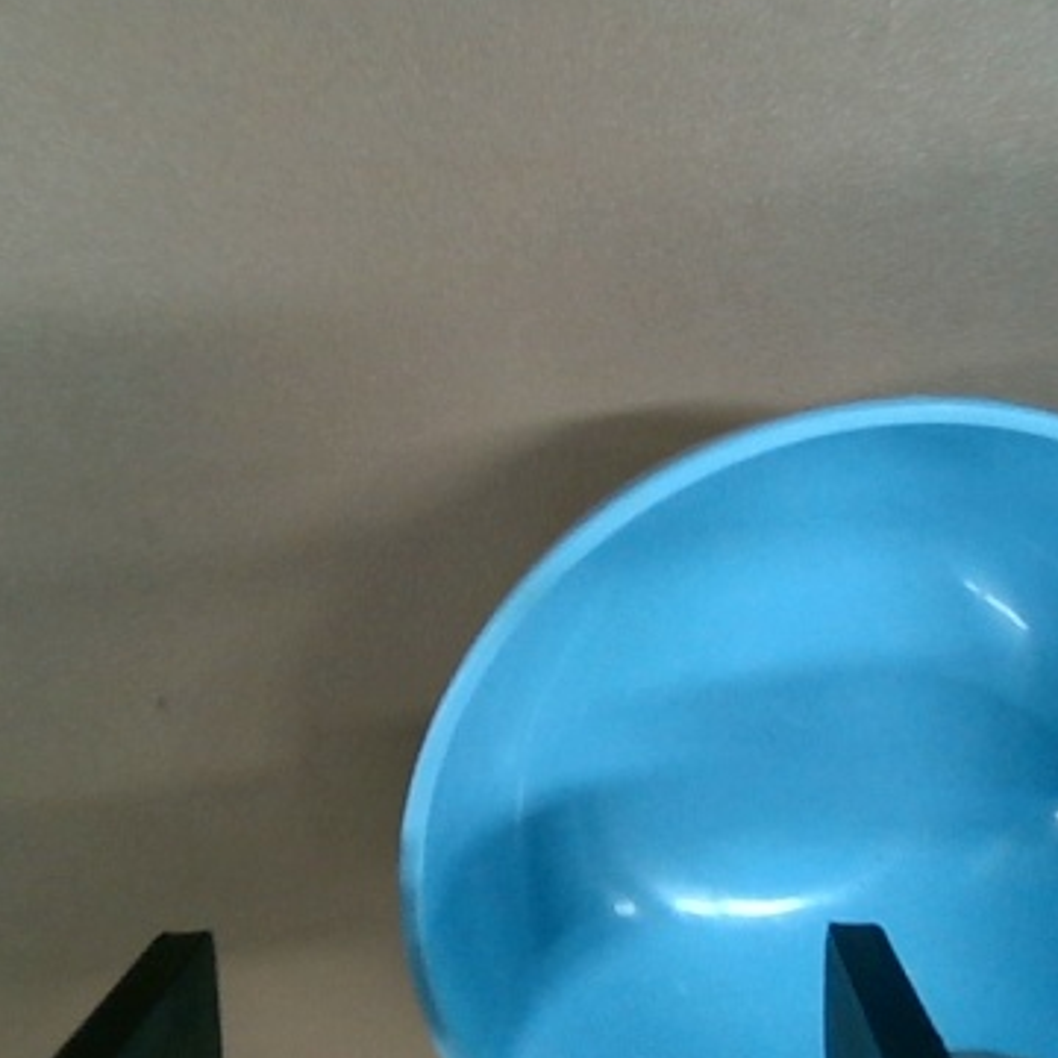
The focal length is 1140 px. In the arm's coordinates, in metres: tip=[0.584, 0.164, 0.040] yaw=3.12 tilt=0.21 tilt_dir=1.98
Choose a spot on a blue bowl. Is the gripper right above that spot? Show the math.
Blue bowl: at (944, 671)
Spot straight below the gripper: (520, 857)
Error right in the picture ≈ 0.074 m
Error up in the picture ≈ 0.027 m
Picture right, in the arm's axes = (cos(yaw), sin(yaw)) = (cos(3.12), sin(3.12)) = (-1.000, 0.022)
Picture up, in the arm's axes = (-sin(yaw), cos(yaw)) = (-0.022, -1.000)
Move = error right × picture right + error up × picture up = 0.074 × (-1.000, 0.022) + 0.027 × (-0.022, -1.000) = (-0.075, -0.025) m
New position = tip + move = (0.584, 0.164) + (-0.075, -0.025) = (0.509, 0.139) m
Distance to move = √((-0.075)² + (-0.025)²) = 0.079 m
Lined up (within 0.02 m)? 0.079 ≥ 0.02, so no
